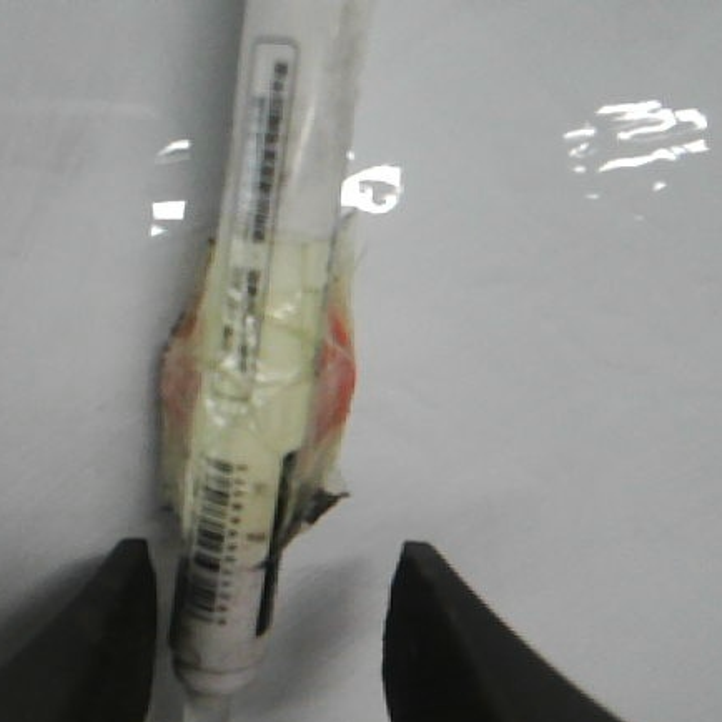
Query: Find the depth of the marker.
(a) 0.22 metres
(b) 0.10 metres
(c) 0.02 metres
(d) 0.05 metres
Result: (b)
Query: Which way should you move, and how far in each direction, so you point directly at the marker?
(a) 0.00 metres to the left / 0.04 metres down
(b) 0.00 metres to the left / 0.04 metres up
Result: (b)
